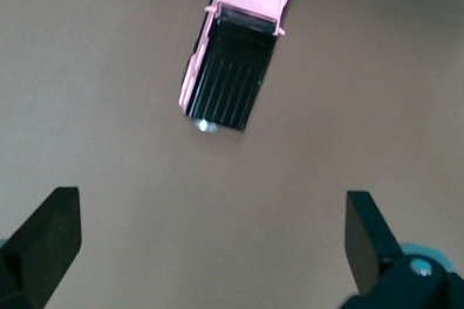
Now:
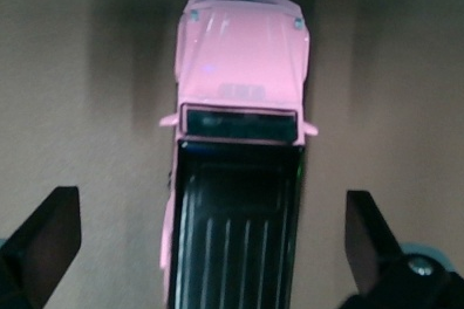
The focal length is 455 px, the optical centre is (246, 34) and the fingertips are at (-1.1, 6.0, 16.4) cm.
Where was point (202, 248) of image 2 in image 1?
[214, 73]
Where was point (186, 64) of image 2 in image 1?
out of view
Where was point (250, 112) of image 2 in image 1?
[252, 15]
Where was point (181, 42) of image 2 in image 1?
out of view
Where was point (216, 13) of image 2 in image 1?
out of view
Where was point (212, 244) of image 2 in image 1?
[220, 72]
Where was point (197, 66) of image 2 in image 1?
out of view
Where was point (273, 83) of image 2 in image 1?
[268, 3]
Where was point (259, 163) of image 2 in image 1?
[253, 38]
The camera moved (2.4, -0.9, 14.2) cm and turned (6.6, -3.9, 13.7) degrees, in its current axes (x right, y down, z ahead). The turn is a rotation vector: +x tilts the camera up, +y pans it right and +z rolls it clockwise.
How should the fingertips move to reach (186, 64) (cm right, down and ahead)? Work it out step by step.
In image 1: out of view, so can't triangulate
Depth ≈ 18.0 cm
Right of the camera = (x - centre x) × depth / focal length = (186 - 246) × 18.0 / 455 = -2.4 cm
Down from the camera = (y - centre y) × depth / focal length = (64 - 34) × 18.0 / 455 = 1.2 cm
From the fingertips = (right, down, depth) - fingertips = (-2.4, 1.2, 18.0) - (-1.1, 6.0, 16.4) = (-1.3, -4.8, 1.6) cm
Between the fingers? no
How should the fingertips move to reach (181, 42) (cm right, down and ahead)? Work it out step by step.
In image 1: out of view, so can't triangulate
Depth ≈ 18.9 cm
Right of the camera = (x - centre x) × depth / focal length = (181 - 246) × 18.9 / 455 = -2.7 cm
Down from the camera = (y - centre y) × depth / focal length = (42 - 34) × 18.9 / 455 = 0.3 cm
From the fingertips = (right, down, depth) - fingertips = (-2.7, 0.3, 18.9) - (-1.1, 6.0, 16.4) = (-1.6, -5.7, 2.5) cm
Between the fingers? no
